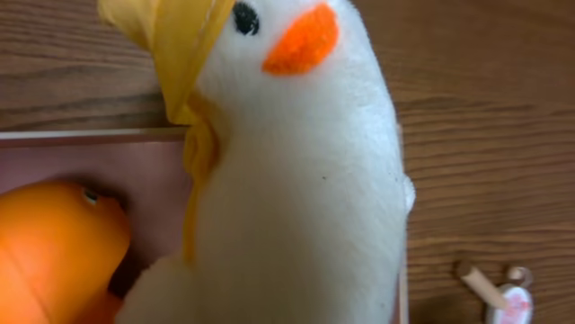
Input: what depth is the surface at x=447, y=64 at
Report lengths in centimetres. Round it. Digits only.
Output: 25
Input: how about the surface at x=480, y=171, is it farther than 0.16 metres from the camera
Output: yes
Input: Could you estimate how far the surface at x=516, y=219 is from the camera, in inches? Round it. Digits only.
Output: 11
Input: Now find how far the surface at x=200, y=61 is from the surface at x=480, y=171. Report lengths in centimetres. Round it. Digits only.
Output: 28
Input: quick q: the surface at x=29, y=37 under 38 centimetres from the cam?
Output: yes
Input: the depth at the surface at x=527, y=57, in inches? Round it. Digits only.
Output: 11
